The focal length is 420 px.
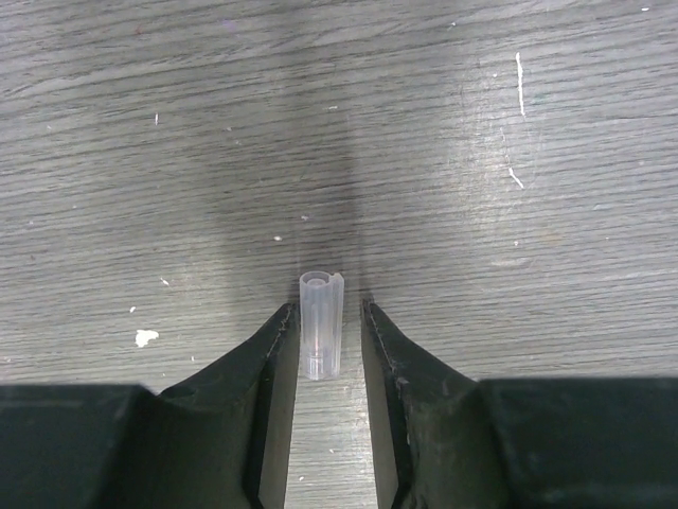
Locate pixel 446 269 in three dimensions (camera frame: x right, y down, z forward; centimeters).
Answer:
(3.8, 0.4, 14.2)

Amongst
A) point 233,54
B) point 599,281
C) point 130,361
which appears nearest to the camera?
point 233,54

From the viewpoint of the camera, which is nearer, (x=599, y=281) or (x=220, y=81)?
(x=220, y=81)

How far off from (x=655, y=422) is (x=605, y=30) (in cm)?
11.6

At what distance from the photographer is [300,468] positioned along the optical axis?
0.188 meters

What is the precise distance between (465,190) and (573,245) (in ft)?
0.138

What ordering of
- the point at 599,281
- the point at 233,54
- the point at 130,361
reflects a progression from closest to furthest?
the point at 233,54 → the point at 599,281 → the point at 130,361

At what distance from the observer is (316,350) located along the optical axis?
15.5 cm

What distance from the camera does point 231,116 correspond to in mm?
122

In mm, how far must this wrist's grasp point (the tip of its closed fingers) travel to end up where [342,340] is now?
15

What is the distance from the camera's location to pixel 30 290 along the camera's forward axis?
15.1 centimetres

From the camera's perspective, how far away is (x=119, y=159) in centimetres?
12.9

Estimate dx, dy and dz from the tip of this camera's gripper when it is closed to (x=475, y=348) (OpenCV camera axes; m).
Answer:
(0.055, 0.015, 0.006)

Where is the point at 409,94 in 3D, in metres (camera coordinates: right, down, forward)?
(0.022, -0.047, 0.118)

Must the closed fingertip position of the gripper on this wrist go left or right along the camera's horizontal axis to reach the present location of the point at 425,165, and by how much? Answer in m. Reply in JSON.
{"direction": "right", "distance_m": 0.030}

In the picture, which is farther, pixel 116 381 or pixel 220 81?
pixel 116 381

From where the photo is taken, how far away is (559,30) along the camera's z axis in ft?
0.359

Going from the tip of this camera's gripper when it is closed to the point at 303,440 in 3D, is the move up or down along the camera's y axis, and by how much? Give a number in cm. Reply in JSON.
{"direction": "down", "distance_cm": 6.1}

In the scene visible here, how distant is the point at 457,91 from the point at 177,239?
99 mm

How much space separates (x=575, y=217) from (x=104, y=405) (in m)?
0.140

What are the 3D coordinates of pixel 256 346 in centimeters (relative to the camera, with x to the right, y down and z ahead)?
(-1.9, 2.1, 10.1)

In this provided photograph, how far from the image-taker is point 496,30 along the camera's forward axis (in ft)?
0.361

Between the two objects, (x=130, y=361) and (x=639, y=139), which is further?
(x=130, y=361)

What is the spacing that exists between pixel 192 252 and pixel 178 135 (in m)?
0.039

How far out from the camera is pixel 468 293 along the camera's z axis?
0.145 meters

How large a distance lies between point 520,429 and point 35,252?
16.4 cm

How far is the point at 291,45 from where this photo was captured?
0.113 m
